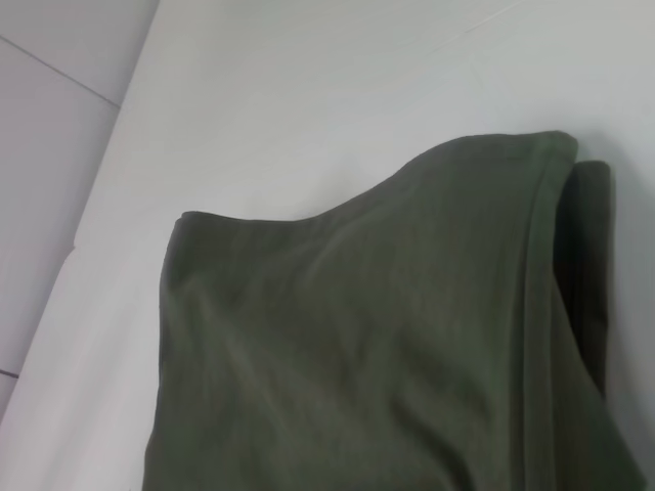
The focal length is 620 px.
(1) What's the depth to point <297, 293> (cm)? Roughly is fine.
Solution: 34 cm
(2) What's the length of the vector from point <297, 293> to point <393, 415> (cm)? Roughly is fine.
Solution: 11 cm
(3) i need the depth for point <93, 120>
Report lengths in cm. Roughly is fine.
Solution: 87 cm
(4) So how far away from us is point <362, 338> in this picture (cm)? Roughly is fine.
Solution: 29 cm
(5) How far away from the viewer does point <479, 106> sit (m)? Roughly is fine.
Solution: 0.32 m
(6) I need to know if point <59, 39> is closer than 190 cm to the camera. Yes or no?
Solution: Yes
